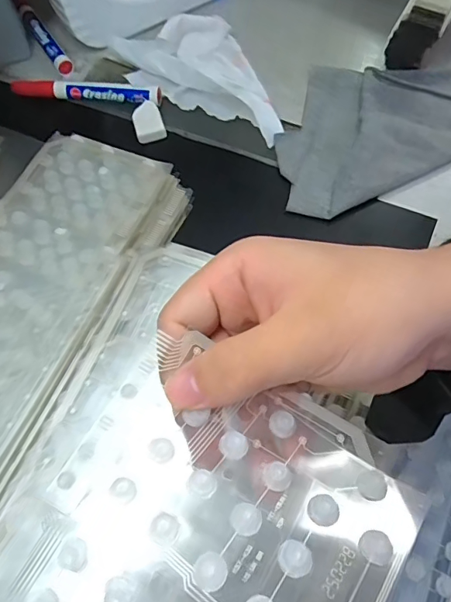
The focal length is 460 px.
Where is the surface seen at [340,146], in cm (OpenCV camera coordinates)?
(10.1, -13.6, 40.2)

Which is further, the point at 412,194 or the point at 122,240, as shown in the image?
the point at 412,194

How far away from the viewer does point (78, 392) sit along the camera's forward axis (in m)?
0.291

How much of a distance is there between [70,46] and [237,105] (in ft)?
0.680

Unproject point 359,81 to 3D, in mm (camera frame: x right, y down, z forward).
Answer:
(126, -206, 427)

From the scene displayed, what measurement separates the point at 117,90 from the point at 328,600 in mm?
421

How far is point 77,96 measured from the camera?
427 mm

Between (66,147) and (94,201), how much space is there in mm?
61

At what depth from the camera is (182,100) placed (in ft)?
1.424

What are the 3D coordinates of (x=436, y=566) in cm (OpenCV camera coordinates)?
(12.2, 15.4, 26.4)

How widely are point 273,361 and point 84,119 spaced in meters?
0.446

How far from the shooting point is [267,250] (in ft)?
0.590

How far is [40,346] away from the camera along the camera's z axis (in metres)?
0.296

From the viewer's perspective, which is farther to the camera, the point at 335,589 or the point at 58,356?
the point at 58,356

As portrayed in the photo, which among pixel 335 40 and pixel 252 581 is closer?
pixel 252 581

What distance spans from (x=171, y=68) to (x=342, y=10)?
0.206 m

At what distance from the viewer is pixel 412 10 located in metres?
0.381

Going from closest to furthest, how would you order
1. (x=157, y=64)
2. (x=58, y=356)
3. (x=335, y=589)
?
(x=335, y=589) → (x=58, y=356) → (x=157, y=64)

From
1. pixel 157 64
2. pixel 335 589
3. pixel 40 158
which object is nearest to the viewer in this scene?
pixel 335 589

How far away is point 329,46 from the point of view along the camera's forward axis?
45.6cm

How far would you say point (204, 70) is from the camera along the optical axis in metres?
0.444

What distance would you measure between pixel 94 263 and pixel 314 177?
192 mm

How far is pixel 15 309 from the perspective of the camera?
12.13 inches
